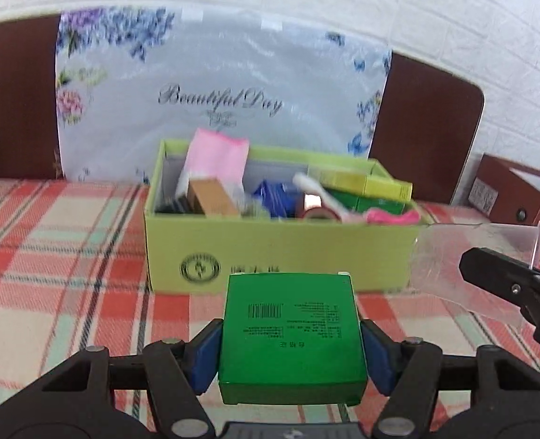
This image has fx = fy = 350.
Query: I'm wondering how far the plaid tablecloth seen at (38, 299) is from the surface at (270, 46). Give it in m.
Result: 0.422 metres
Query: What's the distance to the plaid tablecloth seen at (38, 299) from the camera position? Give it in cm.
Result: 28.0 centimetres
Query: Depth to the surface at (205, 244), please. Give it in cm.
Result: 29.6 centimetres
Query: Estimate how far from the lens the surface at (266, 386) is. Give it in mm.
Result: 116 millimetres
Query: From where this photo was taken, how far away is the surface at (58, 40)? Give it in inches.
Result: 15.0 inches
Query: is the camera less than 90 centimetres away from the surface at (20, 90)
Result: yes
